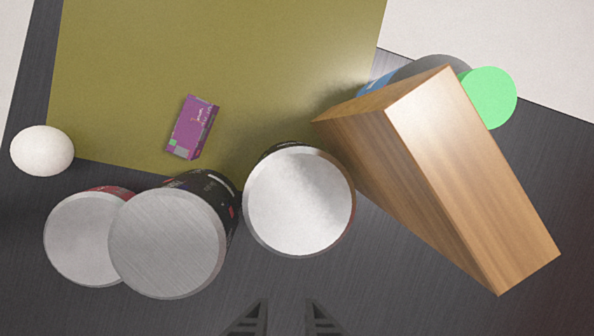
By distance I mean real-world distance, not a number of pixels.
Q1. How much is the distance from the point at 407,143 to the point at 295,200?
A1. 11.4 centimeters

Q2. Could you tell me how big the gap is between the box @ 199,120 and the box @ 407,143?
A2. 8.4 centimeters

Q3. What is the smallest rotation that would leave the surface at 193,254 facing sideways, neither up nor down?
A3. 90°

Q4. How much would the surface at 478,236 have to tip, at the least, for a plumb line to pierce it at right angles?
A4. 0°

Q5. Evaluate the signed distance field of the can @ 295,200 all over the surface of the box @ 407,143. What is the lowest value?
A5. 0.8 centimeters

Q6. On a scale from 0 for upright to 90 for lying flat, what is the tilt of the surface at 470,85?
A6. 90°

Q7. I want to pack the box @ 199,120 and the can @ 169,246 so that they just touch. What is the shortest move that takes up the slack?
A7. 1.0 centimeters

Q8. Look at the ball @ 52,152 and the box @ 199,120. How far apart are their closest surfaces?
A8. 8.2 centimeters

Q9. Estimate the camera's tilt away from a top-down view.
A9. 8°

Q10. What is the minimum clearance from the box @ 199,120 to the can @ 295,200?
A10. 5.1 centimeters

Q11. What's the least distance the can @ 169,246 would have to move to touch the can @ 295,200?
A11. 1.4 centimeters

